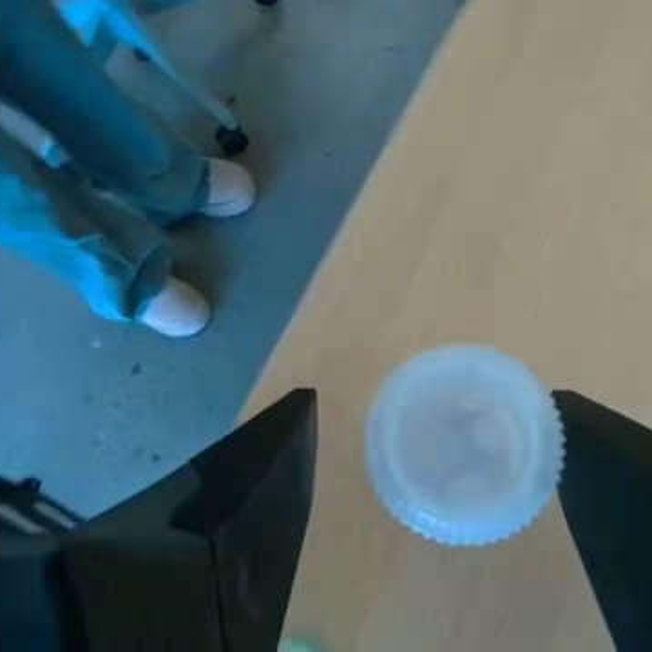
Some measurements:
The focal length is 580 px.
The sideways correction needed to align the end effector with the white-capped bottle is 3 mm to the right.
